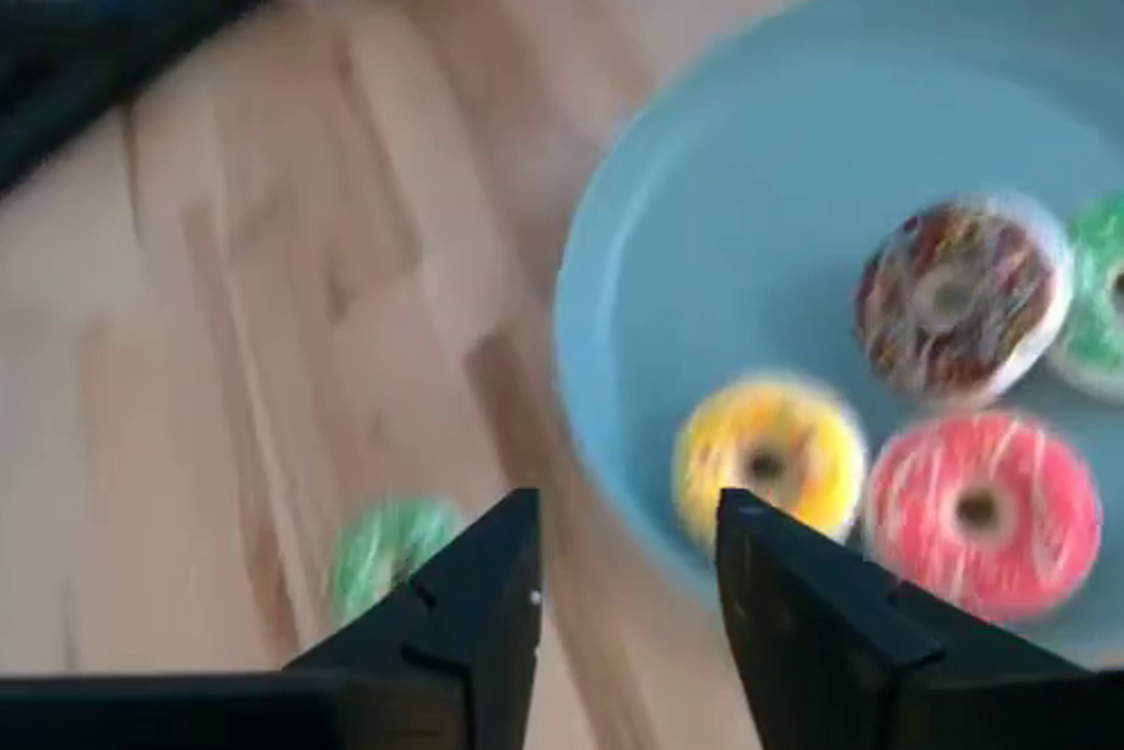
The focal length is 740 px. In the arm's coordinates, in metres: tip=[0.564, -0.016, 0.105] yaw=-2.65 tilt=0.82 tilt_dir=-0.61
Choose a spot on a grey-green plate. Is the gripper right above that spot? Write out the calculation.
Grey-green plate: pixel (782, 185)
Where the gripper would land: (768, 580)
Gap right in the image ≈ 0.016 m
Gap up in the image ≈ 0.112 m
Image right, in the arm's axes = (cos(yaw), sin(yaw)) = (cos(-2.65), sin(-2.65)) = (-0.882, -0.472)
Image up, in the arm's axes = (-sin(yaw), cos(yaw)) = (0.472, -0.882)
Move = gap right · image right + gap up · image up = 0.016 · (-0.882, -0.472) + 0.112 · (0.472, -0.882) = (0.039, -0.106) m
New position = tip + move = (0.564, -0.016) + (0.039, -0.106) = (0.603, -0.122) m
Length of the move = √(0.039² + (-0.106)²) = 0.113 m
Lined up (within 0.02 m)? 0.113 ≥ 0.02, so no
